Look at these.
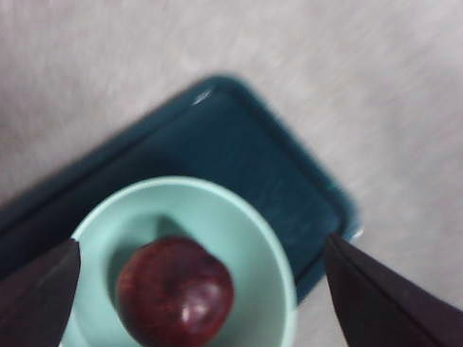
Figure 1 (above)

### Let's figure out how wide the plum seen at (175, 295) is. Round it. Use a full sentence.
The span of the plum seen at (175, 295) from edge to edge is 6 centimeters.

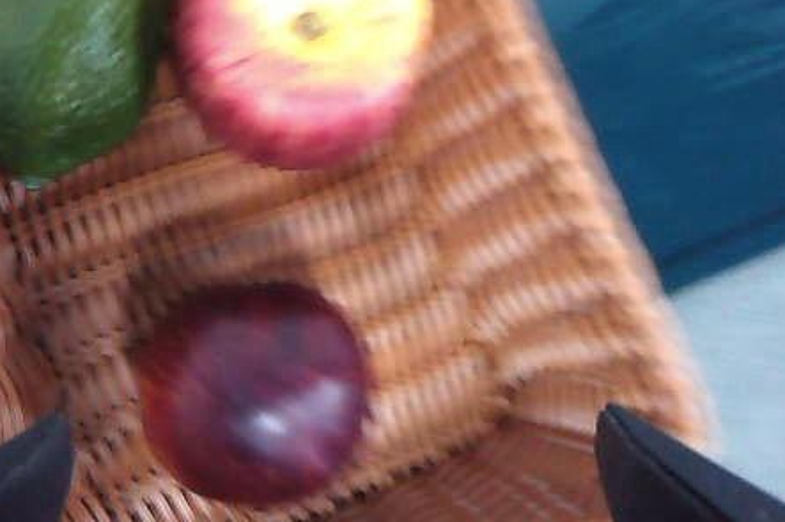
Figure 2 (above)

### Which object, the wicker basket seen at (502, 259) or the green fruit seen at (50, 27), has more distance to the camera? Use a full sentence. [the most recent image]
Given the wicker basket seen at (502, 259) and the green fruit seen at (50, 27), the farther one from the lens is the wicker basket.

